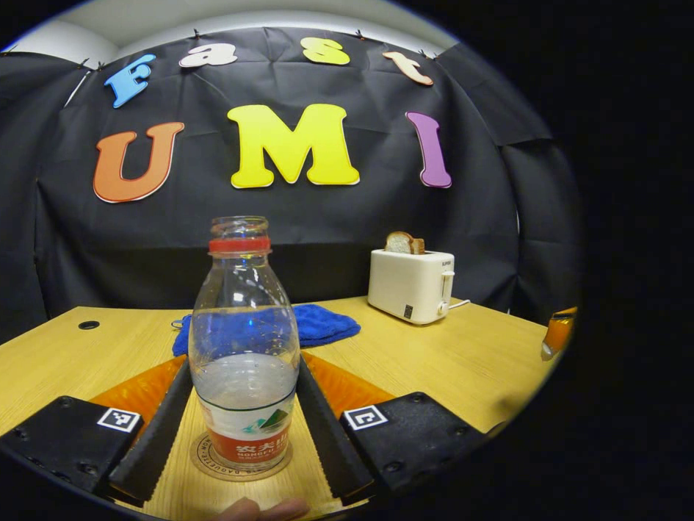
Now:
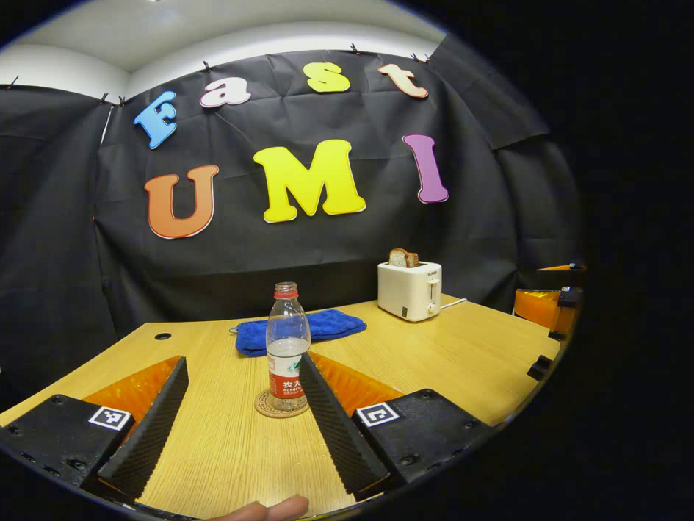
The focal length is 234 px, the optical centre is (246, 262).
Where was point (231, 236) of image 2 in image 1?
[188, 203]
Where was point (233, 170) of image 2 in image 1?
[202, 128]
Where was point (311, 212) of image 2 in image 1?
[291, 178]
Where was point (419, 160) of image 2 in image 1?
[423, 139]
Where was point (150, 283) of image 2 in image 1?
[86, 259]
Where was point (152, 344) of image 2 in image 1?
[73, 333]
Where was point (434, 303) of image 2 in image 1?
[445, 301]
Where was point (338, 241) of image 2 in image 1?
[324, 218]
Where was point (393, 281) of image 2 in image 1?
[392, 272]
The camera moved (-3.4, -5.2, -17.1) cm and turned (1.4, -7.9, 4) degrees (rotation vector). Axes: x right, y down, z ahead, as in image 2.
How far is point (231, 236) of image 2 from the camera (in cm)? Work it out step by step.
In image 1: (188, 203)
Lens distortion: too large to triangulate
Estimated depth ≈ 74.2 cm
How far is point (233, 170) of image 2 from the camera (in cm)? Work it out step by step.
In image 1: (202, 128)
Lens distortion: too large to triangulate
Estimated depth ≈ 74.7 cm
